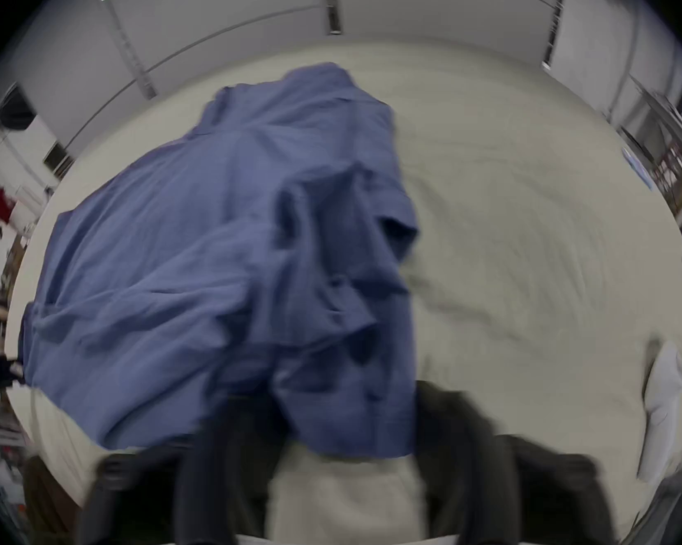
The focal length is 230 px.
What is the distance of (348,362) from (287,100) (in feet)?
0.69

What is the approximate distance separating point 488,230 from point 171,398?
19.0cm

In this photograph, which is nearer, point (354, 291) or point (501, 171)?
point (354, 291)

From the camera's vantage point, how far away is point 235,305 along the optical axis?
3.37 inches

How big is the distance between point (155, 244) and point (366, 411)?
0.555 ft

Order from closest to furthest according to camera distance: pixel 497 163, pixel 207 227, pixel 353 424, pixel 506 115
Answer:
pixel 353 424 → pixel 207 227 → pixel 497 163 → pixel 506 115

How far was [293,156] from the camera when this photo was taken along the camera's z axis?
0.443 feet

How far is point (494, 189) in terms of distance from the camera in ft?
0.44

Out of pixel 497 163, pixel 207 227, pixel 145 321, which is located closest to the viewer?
pixel 145 321

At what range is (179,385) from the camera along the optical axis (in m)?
0.08

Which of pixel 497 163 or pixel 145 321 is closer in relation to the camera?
pixel 145 321

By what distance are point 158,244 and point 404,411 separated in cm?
17.7

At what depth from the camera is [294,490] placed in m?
0.07

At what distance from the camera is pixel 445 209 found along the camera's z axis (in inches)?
5.07

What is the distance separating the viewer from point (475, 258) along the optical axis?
114 mm

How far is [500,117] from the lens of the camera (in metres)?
0.18

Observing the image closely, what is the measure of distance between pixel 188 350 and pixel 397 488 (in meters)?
0.11

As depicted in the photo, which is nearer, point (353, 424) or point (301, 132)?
point (353, 424)

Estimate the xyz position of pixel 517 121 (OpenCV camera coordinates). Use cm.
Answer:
(19.8, -17.7, 18.0)

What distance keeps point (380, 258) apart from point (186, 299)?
0.293 ft

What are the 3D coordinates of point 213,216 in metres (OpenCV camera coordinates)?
(-0.077, -0.035, 0.126)

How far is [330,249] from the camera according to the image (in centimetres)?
10.5

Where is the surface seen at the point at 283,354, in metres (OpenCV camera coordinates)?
(-0.021, 0.030, 0.080)
